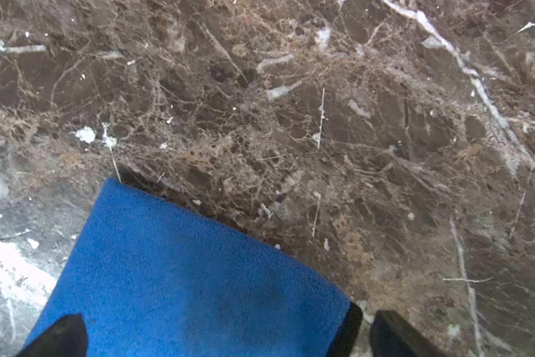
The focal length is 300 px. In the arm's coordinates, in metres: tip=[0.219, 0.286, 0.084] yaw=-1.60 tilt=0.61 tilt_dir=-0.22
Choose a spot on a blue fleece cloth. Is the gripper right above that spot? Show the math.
Blue fleece cloth: pixel (212, 319)
Where the gripper would land: (214, 281)
Error right in the picture ≈ -0.001 m
Error up in the picture ≈ -0.017 m
Picture right, in the arm's axes = (cos(yaw), sin(yaw)) = (cos(-1.60), sin(-1.60)) = (-0.029, -1.000)
Picture up, in the arm's axes = (-sin(yaw), cos(yaw)) = (1.000, -0.029)
Move = error right × picture right + error up × picture up = -0.001 × (-0.029, -1.000) + (-0.017) × (1.000, -0.029) = (-0.017, 0.001) m
Goal = tip + move = (0.219, 0.286) + (-0.017, 0.001) = (0.202, 0.287) m
Length of the move = √((-0.017)² + 0.001²) = 0.017 m
Lined up (within 0.02 m)? 0.017 < 0.02, so yes
